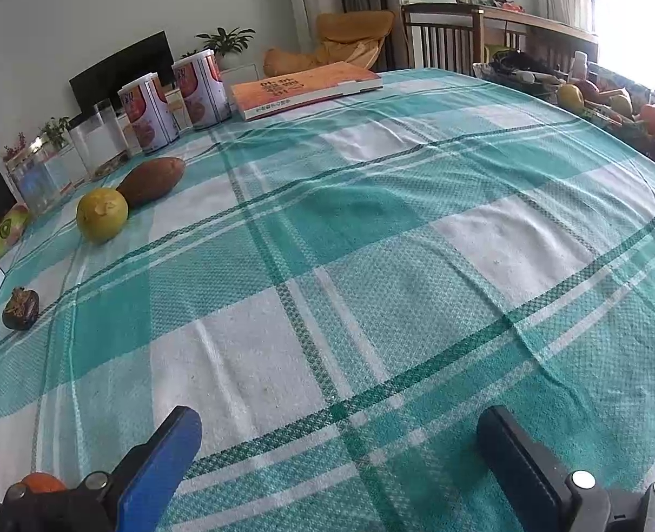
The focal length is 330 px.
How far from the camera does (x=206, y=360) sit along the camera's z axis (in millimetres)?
144

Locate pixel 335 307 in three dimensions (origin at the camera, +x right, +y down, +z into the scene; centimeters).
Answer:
(0.4, 1.9, 15.5)

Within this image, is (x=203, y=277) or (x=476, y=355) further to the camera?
(x=203, y=277)

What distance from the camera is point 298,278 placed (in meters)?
0.175

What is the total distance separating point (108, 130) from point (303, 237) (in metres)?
0.434

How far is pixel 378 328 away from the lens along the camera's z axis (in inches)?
5.61

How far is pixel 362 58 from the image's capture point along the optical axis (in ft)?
4.994

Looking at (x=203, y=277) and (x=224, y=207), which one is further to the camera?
(x=224, y=207)

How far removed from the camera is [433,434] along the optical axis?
10.3cm

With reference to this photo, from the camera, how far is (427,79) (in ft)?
1.588

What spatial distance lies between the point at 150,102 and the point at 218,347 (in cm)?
42.2

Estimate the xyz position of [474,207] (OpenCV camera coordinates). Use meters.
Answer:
(0.093, -0.040, 0.197)

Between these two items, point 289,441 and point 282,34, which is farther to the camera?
point 282,34

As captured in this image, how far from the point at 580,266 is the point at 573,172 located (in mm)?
132

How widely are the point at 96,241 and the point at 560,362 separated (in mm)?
349

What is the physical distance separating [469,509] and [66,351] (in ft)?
0.785

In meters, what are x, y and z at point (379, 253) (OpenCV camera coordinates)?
(0.028, -0.007, 0.177)

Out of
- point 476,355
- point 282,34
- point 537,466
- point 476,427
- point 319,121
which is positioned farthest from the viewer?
point 282,34

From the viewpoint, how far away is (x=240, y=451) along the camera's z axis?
10.9 centimetres

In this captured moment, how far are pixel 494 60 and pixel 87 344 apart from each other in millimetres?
903

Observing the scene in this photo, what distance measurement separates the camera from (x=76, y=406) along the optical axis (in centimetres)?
13.3

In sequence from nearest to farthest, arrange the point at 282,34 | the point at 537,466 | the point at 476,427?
the point at 537,466 → the point at 476,427 → the point at 282,34

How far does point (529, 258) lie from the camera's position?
6.19 inches
